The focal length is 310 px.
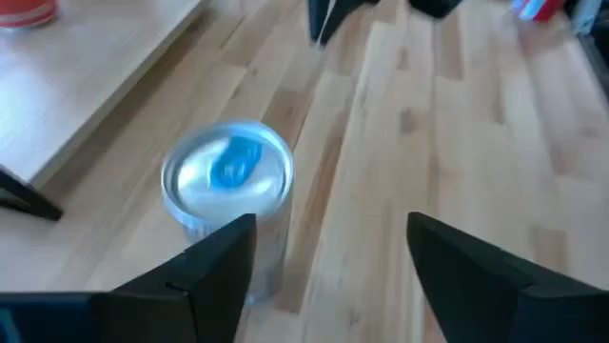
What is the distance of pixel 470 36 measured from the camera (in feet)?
1.513

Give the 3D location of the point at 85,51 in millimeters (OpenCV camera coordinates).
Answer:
(-213, -118, 294)

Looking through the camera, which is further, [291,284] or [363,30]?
[363,30]

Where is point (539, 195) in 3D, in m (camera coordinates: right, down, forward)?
(0.228, 0.021, 0.300)

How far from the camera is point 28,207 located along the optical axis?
21.6 cm

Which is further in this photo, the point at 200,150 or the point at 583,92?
the point at 583,92

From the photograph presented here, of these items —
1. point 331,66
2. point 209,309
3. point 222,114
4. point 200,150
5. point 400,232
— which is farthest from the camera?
point 331,66

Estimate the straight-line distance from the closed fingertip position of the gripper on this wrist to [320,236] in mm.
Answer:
149

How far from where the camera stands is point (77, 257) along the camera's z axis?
8.95 inches

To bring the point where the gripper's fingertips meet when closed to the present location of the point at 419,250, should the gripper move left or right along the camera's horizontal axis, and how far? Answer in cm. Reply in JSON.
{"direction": "right", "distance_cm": 2.5}

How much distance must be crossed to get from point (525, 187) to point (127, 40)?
427 mm

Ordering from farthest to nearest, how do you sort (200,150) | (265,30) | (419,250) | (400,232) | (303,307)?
(265,30) → (400,232) → (303,307) → (200,150) → (419,250)

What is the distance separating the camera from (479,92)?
385 mm

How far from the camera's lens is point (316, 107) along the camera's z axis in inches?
13.48

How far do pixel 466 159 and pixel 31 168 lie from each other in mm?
375

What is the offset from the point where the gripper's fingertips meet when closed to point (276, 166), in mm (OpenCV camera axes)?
(-22, -23, 17)

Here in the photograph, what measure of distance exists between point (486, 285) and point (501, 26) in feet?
1.862

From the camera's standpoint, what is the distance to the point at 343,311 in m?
0.224

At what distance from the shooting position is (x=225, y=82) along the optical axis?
13.90 inches

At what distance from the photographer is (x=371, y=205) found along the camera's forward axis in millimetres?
277

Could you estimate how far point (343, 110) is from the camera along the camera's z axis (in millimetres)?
343

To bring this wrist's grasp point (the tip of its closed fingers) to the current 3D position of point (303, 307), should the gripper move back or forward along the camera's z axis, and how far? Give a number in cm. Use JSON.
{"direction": "forward", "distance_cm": 11.3}

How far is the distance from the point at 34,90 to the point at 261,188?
264mm

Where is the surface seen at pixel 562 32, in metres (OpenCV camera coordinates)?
(0.416, -0.230, 0.495)

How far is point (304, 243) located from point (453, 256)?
7.08 inches

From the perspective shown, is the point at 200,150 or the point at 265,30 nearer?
the point at 200,150

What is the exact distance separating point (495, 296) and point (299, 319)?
6.96 inches
